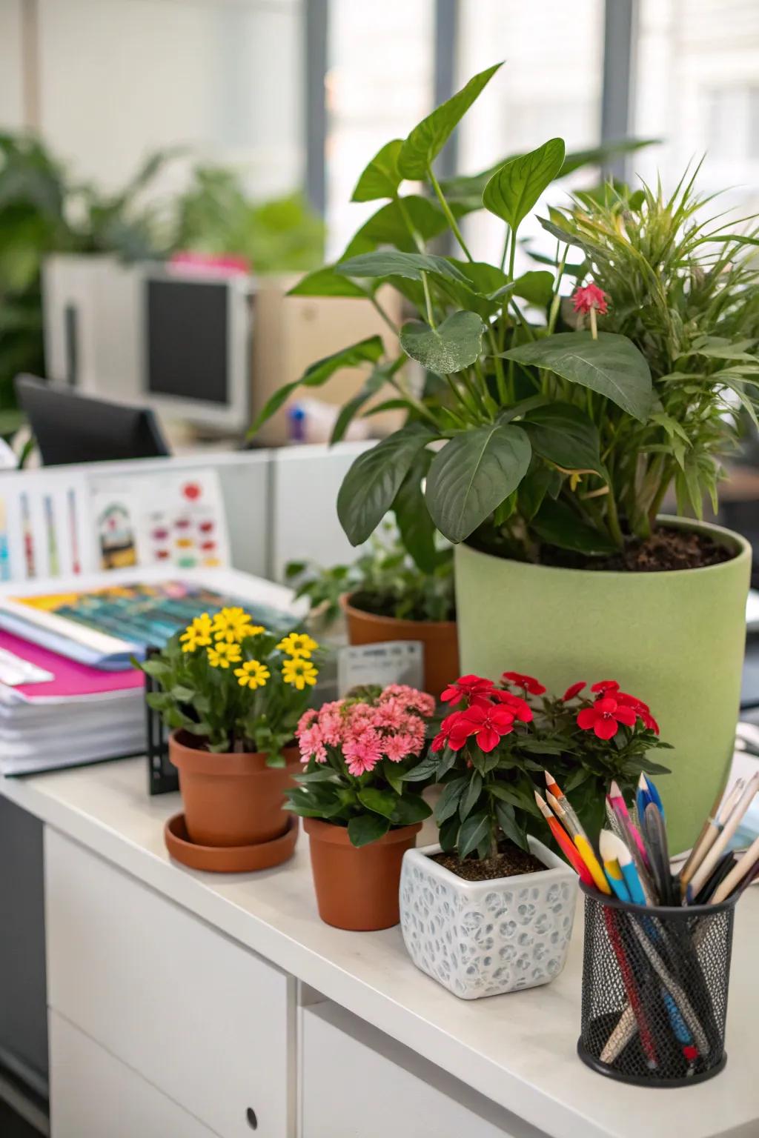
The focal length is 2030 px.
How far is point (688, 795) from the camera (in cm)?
155.9
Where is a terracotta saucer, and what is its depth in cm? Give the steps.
Pixel: (229, 851)
Opposite edges: (166, 848), (293, 851)
Size in the image = sqrt((293 - 166)^2 + (851 - 848)^2) = 127 px
True size: about 9.7 cm
Distance from the camera = focal length * true size / size in the image = 2030 * 9.7 / 127 = 155.0 cm
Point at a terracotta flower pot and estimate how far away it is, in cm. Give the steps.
Pixel: (231, 793)
Opposite edges: (168, 757), (287, 819)
Size in the image = sqrt((287 - 168)^2 + (819 - 757)^2) = 134 px
True size: about 10.1 cm
Distance from the camera = focal length * true size / size in the image = 2030 * 10.1 / 134 = 153.0 cm
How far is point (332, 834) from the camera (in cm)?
142.8
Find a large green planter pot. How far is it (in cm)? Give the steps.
Pixel: (626, 647)
Opposite edges: (455, 556), (737, 711)
Size in the image = sqrt((737 - 455)^2 + (711 - 556)^2) = 322 px
True size: about 24.3 cm
Distance from the camera = focal length * true size / size in the image = 2030 * 24.3 / 322 = 153.2 cm
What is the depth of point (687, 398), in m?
1.487
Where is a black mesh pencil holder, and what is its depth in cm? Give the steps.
Pixel: (654, 990)
Opposite edges: (654, 1086), (657, 908)
Size in the image = sqrt((657 - 654)^2 + (1086 - 908)^2) = 178 px
True size: about 11.2 cm
Distance from the camera = focal length * true size / size in the image = 2030 * 11.2 / 178 = 127.7 cm
